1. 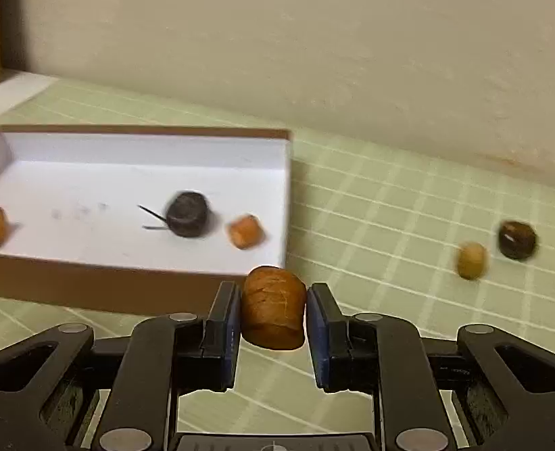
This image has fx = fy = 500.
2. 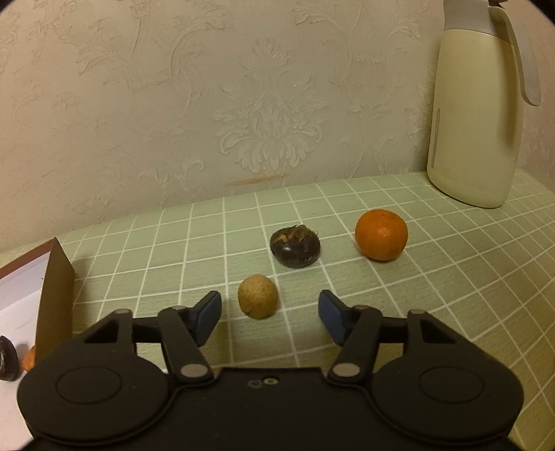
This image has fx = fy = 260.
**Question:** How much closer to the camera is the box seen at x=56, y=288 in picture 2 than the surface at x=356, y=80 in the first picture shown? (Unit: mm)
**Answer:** 401 mm.

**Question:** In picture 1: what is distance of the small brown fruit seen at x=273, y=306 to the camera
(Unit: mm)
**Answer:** Approx. 131 mm.

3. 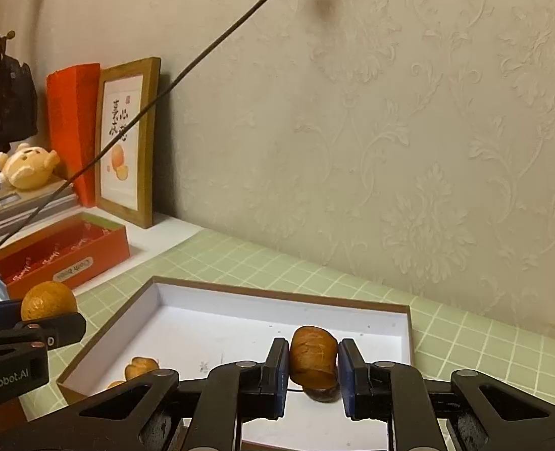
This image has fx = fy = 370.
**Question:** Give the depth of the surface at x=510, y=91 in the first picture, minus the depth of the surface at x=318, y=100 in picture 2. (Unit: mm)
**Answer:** 200 mm.

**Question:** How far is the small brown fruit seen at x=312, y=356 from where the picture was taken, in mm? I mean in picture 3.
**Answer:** Approx. 125 mm.

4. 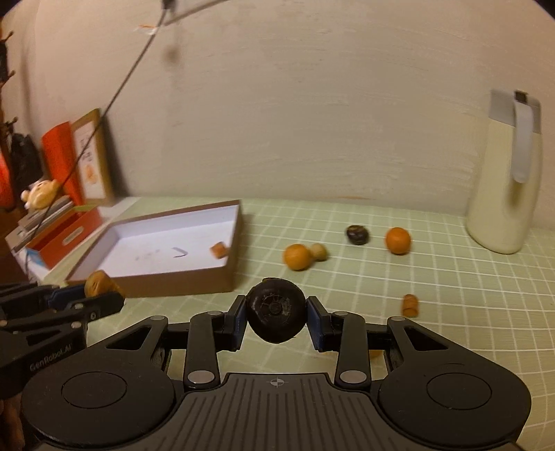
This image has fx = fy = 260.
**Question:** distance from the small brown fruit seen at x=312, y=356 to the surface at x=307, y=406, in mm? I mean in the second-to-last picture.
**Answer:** Approx. 246 mm.

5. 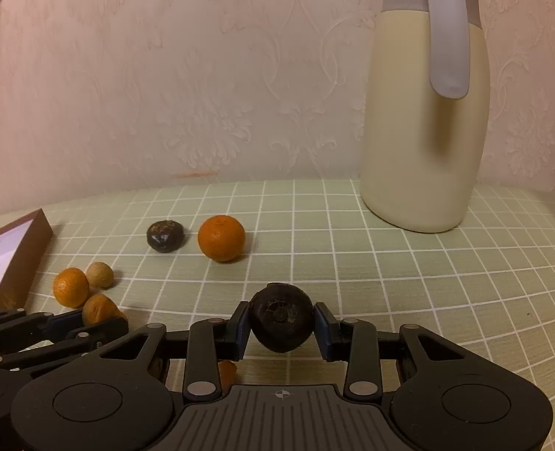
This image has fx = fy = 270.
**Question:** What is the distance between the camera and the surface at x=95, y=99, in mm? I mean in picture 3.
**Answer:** Approx. 840 mm.

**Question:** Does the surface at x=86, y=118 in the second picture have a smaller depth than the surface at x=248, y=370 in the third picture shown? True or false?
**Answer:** False.

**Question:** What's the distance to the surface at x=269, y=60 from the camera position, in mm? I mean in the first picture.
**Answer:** Approx. 594 mm.

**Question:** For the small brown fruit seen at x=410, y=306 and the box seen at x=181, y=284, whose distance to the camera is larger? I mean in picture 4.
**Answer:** The box.

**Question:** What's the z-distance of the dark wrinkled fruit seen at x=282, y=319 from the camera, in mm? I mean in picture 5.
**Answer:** Approx. 127 mm.

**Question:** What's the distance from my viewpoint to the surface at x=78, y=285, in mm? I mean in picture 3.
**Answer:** Approx. 553 mm.

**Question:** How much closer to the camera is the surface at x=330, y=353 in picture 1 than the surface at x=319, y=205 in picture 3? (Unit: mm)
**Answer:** 492 mm.

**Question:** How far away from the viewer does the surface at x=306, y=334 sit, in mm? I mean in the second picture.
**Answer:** Approx. 153 mm.

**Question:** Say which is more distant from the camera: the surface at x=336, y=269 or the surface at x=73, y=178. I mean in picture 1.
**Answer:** The surface at x=73, y=178.

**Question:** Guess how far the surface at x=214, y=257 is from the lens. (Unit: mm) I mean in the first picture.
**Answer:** Approx. 410 mm.

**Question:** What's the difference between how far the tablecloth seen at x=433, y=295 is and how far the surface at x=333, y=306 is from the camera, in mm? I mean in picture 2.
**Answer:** Approx. 44 mm.

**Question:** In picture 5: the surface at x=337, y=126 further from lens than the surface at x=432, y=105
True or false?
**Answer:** True.

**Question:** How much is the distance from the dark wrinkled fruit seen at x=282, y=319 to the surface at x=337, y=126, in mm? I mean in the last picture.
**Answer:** Approx. 291 mm.

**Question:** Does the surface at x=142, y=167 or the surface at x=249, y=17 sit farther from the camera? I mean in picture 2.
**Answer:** The surface at x=142, y=167.

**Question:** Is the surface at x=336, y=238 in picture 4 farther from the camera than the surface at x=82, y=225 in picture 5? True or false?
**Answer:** True.

